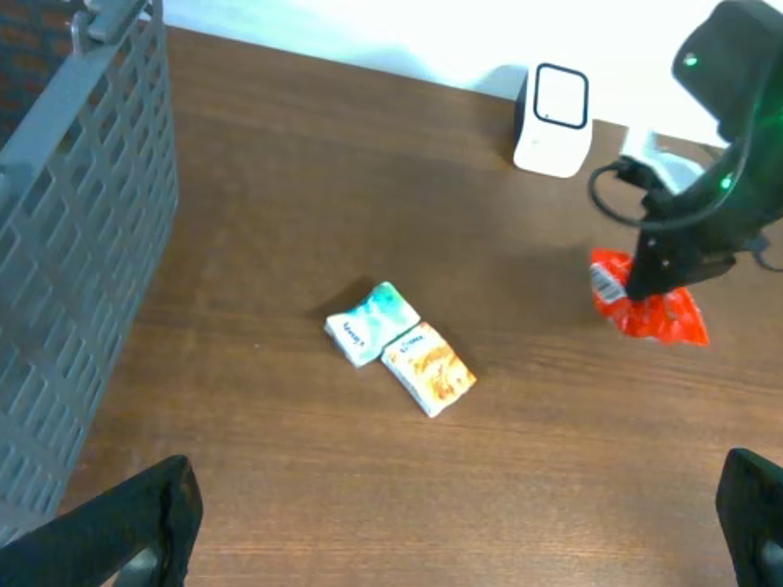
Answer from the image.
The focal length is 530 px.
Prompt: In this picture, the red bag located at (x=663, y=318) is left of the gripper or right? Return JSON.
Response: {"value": "right"}

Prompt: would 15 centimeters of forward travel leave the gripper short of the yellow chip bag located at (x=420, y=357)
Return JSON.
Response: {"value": true}

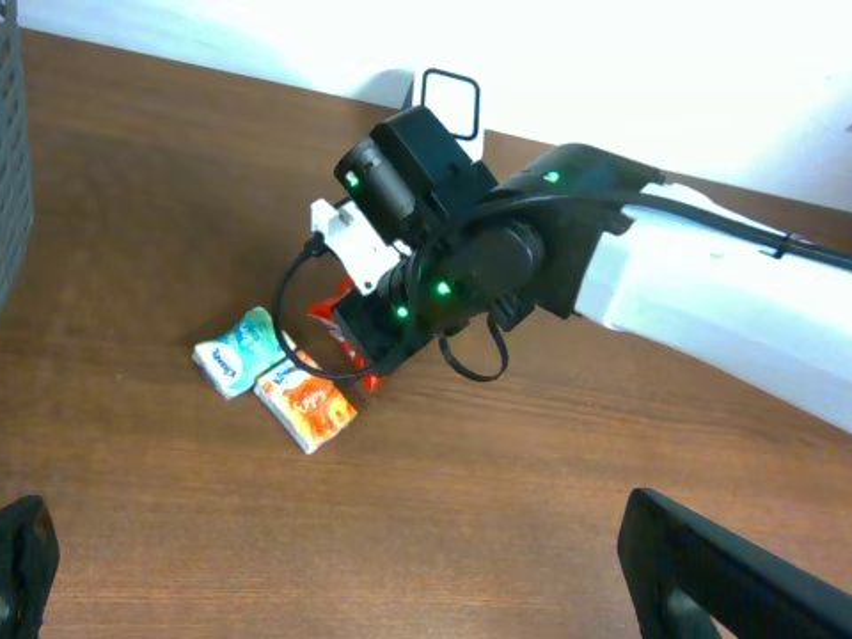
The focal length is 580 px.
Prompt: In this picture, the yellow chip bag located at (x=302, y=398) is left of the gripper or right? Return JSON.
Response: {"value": "left"}

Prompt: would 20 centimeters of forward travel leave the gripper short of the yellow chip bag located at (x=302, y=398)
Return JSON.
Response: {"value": true}

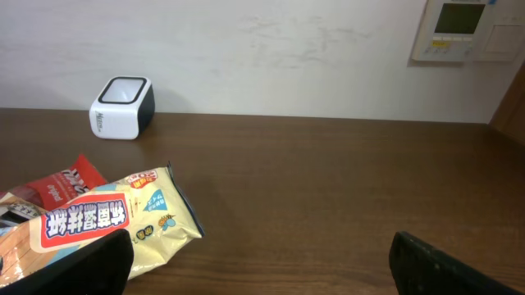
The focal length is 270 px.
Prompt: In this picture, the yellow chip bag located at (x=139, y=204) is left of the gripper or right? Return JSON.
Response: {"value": "left"}

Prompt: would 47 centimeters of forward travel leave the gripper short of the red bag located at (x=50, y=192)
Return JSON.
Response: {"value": false}

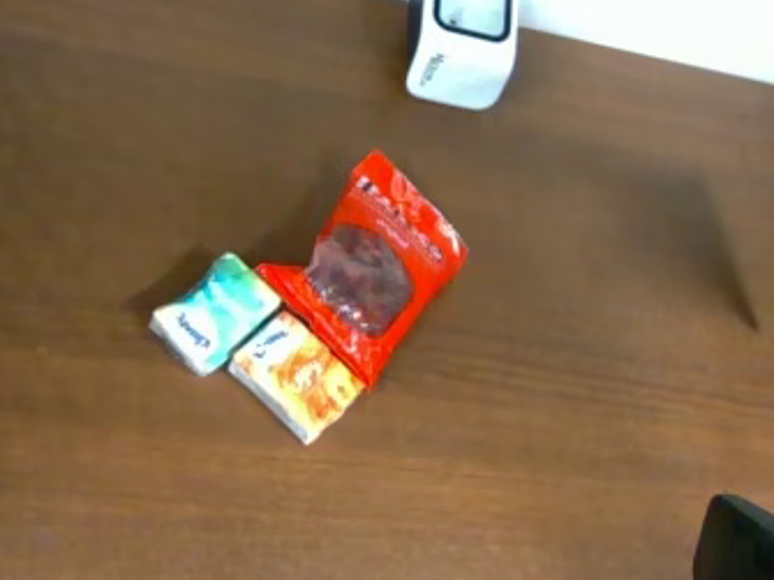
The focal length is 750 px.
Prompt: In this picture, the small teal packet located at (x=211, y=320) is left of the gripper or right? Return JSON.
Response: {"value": "left"}

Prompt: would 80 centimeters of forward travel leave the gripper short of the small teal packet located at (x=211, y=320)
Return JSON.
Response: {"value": false}

